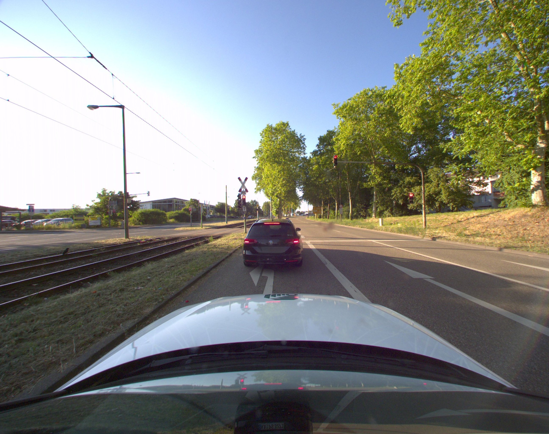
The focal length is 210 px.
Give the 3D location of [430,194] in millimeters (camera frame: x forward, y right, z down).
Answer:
(26902, 19927, -2742)

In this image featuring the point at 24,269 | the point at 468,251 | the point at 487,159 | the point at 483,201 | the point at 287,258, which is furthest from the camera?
the point at 483,201

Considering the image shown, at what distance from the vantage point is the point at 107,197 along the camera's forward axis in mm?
37400

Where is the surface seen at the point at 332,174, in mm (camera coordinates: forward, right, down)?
(50785, 13414, -10134)

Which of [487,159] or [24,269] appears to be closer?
[24,269]

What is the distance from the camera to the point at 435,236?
41.0 feet

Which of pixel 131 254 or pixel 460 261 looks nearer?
pixel 460 261

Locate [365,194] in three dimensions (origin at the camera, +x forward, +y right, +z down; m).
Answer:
(52.29, 22.28, -5.27)

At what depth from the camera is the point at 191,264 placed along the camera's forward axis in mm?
5903

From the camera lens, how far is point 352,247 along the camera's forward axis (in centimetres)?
967

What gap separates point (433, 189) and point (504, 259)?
22.1 metres

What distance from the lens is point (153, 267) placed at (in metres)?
5.74

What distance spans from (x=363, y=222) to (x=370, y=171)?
973cm

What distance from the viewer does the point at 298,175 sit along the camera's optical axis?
36585 mm

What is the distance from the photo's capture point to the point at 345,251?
864 centimetres

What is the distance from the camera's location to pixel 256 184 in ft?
204

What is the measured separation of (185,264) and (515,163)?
21533 millimetres

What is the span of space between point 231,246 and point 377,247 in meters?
6.85

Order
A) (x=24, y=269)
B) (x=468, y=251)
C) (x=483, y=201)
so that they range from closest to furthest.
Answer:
(x=24, y=269)
(x=468, y=251)
(x=483, y=201)

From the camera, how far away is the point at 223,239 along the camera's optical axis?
12748mm

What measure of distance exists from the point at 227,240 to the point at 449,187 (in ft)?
90.6

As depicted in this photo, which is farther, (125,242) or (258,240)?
(125,242)

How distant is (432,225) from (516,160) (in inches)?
254
